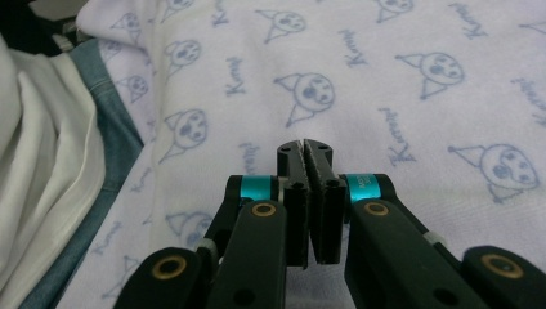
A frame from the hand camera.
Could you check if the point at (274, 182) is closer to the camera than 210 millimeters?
Yes.

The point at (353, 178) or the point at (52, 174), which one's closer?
The point at (353, 178).

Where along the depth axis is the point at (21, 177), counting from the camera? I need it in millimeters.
About 196 millimeters.

